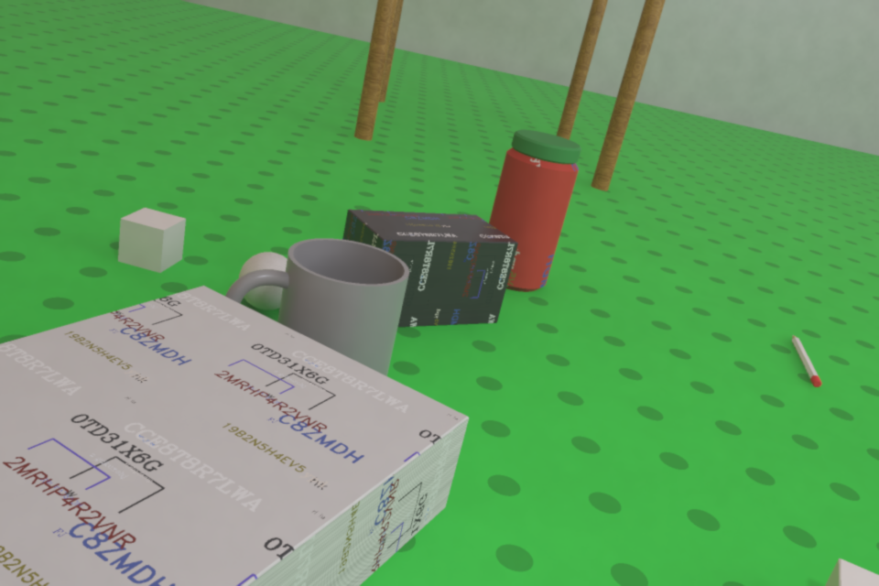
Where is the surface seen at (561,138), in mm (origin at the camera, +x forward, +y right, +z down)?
(729, 113, -143)

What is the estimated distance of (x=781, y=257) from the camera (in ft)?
3.550

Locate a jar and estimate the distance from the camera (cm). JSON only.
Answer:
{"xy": [535, 202], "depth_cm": 70.1}

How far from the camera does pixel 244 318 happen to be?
44.1 cm

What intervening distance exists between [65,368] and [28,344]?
1.08 inches

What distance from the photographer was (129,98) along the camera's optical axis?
1125 millimetres

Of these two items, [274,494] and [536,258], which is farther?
[536,258]

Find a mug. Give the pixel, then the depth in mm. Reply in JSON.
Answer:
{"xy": [338, 303], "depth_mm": 466}

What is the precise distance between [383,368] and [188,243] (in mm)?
263

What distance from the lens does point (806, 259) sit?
110.3 centimetres

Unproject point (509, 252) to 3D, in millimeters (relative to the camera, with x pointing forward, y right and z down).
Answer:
(631, 56, -33)

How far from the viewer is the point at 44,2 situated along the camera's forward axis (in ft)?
6.023

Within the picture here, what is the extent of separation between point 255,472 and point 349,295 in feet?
0.540

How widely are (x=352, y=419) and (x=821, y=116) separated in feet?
9.139

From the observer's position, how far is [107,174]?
0.797 m

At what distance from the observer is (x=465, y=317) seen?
0.638 meters

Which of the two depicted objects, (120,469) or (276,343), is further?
(276,343)

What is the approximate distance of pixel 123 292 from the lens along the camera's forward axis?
0.565 meters

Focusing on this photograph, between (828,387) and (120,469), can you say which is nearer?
(120,469)
